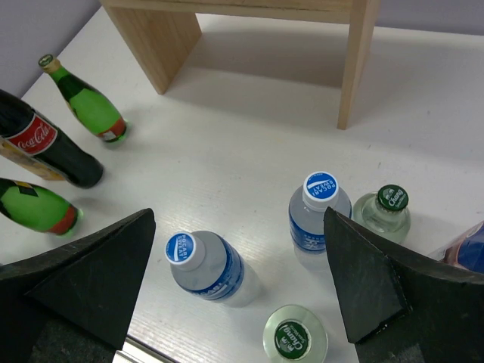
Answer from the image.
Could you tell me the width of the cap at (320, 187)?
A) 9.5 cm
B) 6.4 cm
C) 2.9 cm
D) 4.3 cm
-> C
